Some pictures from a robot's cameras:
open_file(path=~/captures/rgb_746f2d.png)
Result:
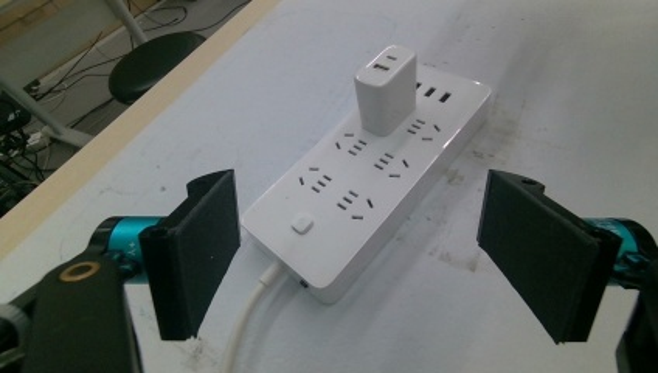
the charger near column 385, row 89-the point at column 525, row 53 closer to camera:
charger near column 385, row 89
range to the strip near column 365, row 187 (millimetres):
236
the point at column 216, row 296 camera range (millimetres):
239
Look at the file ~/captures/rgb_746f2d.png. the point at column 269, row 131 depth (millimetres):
337
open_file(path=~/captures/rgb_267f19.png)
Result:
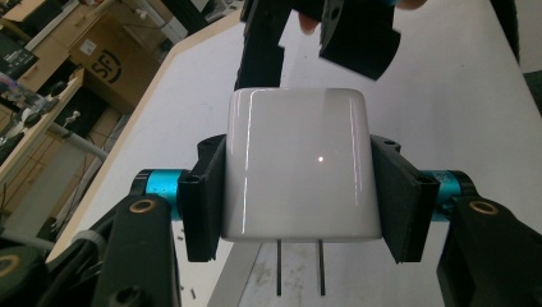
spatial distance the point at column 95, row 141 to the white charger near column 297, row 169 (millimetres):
2986
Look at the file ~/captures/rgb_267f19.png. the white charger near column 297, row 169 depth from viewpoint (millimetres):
86
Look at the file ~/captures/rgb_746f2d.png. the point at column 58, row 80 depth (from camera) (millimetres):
2046
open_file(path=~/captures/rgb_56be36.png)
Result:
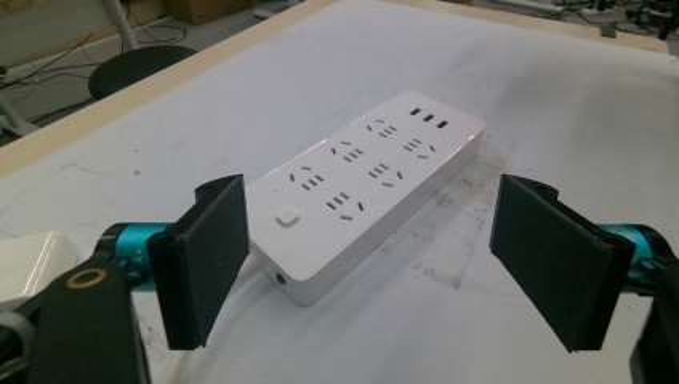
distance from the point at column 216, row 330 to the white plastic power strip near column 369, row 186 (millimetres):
131
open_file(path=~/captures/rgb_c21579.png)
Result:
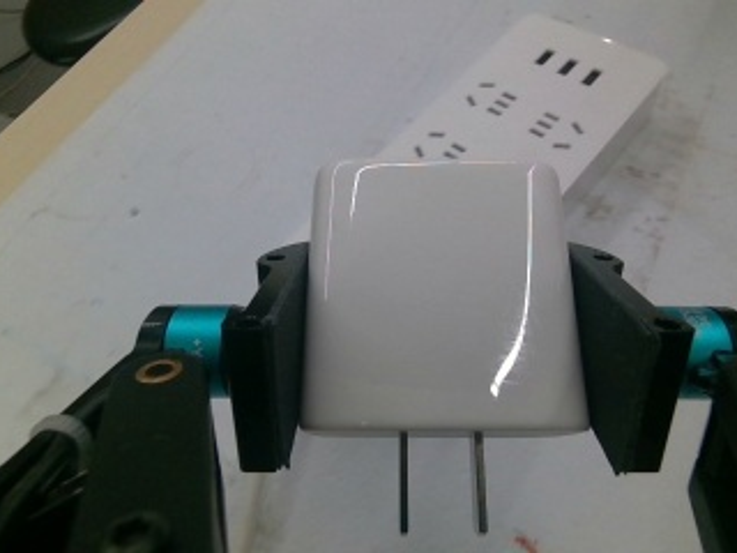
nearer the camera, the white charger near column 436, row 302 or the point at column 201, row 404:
point at column 201, row 404
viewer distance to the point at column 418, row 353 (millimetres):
89
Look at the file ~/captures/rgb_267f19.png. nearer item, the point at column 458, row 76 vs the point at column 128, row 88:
point at column 458, row 76
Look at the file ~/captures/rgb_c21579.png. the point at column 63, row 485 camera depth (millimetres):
66
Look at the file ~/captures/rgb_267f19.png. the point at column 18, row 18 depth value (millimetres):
2179
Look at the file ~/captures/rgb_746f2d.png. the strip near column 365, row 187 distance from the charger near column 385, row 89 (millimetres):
69
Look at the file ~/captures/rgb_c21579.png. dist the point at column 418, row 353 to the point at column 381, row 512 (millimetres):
131
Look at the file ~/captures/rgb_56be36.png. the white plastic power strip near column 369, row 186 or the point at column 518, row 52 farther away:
point at column 518, row 52
